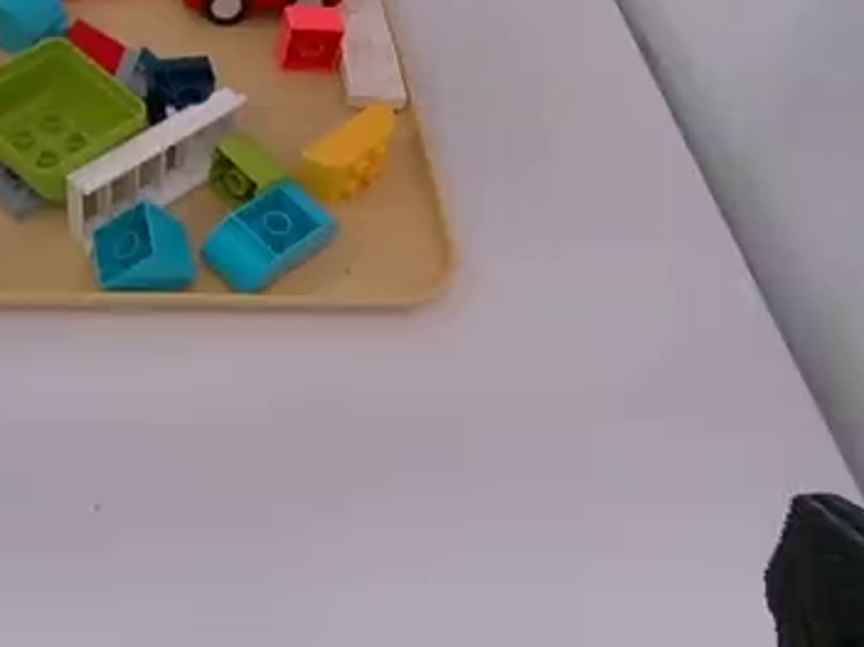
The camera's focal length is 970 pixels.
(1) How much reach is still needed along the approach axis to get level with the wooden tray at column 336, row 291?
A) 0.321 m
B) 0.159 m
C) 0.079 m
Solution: A) 0.321 m
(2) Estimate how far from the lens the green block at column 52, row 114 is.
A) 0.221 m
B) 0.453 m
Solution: B) 0.453 m
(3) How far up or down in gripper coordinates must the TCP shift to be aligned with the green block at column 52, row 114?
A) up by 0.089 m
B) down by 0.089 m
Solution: B) down by 0.089 m
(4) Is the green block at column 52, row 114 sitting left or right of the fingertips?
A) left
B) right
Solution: A) left
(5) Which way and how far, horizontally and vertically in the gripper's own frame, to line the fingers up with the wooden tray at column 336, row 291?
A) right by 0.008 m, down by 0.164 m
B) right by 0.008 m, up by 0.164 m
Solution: A) right by 0.008 m, down by 0.164 m
